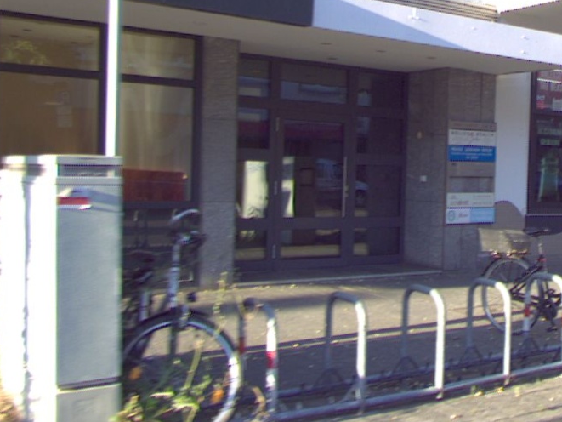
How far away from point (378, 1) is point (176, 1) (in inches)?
91.0

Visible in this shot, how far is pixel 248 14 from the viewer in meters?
8.33

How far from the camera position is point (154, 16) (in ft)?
29.1

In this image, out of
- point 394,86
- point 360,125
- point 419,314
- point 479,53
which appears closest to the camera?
point 419,314

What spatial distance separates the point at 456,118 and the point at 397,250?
6.92 ft

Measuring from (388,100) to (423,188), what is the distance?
1383mm

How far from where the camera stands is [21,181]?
44.7 ft

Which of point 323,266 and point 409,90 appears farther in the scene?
point 409,90

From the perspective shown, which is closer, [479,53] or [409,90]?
[479,53]

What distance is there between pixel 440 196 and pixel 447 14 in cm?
290

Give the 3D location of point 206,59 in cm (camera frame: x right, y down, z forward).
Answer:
(-78, -163, 968)

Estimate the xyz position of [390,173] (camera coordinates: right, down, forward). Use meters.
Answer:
(1.68, -0.54, 12.69)

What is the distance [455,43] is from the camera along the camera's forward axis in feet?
30.9

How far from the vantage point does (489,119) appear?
37.9ft

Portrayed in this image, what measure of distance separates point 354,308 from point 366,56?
377 cm

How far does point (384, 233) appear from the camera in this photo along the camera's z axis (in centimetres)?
1289

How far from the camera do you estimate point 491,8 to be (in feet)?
37.7

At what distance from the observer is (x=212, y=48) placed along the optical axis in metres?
9.69

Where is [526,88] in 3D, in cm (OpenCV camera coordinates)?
(361, -174, 1198)

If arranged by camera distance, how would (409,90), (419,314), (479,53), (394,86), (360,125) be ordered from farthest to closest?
(360,125), (394,86), (409,90), (479,53), (419,314)

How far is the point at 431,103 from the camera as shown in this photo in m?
11.6

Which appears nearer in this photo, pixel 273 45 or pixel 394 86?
pixel 273 45

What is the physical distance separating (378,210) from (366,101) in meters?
1.94
